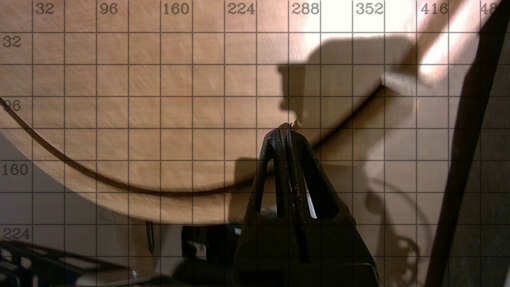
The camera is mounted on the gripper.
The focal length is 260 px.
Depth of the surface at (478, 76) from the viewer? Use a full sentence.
Measured from the camera, the surface at (478, 76) is 0.538 m away.
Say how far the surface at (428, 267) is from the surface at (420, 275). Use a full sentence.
In the real scene, the surface at (428, 267) and the surface at (420, 275) are separated by 0.034 m, point to point.
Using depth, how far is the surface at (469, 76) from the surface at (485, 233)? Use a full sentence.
From the surface at (469, 76) to the surface at (485, 233) it is 0.325 m.
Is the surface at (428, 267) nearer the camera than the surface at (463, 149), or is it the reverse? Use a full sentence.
Of the surface at (428, 267) and the surface at (463, 149), the shallower in depth is the surface at (463, 149).
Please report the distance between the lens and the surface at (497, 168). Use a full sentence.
Judging by eye, the surface at (497, 168) is 0.420 m from the camera.
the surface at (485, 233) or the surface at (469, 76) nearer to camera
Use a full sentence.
Comparing how far the surface at (485, 233) and the surface at (469, 76) are from the camera, the nearer is the surface at (485, 233).
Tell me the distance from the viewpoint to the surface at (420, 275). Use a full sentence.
The surface at (420, 275) is at a depth of 0.684 m.
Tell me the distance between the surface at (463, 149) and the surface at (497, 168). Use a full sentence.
Taking depth into account, the surface at (463, 149) and the surface at (497, 168) are 0.180 m apart.
